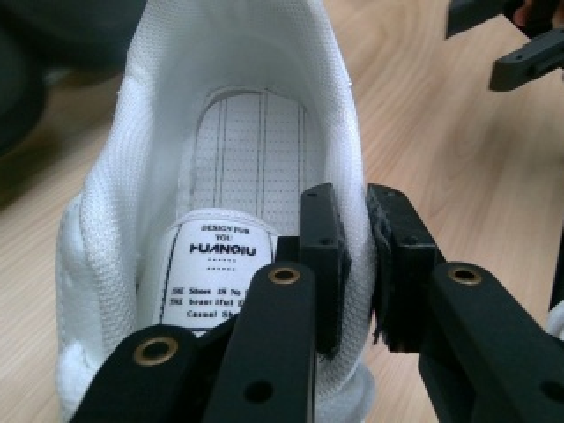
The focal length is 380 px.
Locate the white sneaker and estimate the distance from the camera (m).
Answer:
(247, 150), 0.169 m

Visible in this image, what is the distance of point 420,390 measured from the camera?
0.746 ft

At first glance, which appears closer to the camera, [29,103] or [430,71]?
[29,103]

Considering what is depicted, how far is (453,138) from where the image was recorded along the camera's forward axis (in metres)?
0.34

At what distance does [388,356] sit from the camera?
0.753 ft

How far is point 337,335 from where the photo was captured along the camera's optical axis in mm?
83

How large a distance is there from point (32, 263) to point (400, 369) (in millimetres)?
208

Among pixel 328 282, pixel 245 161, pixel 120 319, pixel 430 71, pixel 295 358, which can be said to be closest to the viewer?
pixel 295 358

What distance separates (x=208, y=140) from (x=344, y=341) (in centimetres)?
11.4

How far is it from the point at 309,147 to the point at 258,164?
0.02 m

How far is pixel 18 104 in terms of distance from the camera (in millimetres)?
180

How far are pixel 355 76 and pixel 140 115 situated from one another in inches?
9.34

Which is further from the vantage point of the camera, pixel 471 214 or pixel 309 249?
pixel 471 214

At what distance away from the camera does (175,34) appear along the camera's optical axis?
5.58 inches

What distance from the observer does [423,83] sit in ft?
1.15

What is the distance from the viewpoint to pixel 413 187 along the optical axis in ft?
0.96

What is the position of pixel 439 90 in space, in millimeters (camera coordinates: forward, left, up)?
(356, -152, 117)

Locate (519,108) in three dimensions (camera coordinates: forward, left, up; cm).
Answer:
(39.7, -26.0, 11.3)
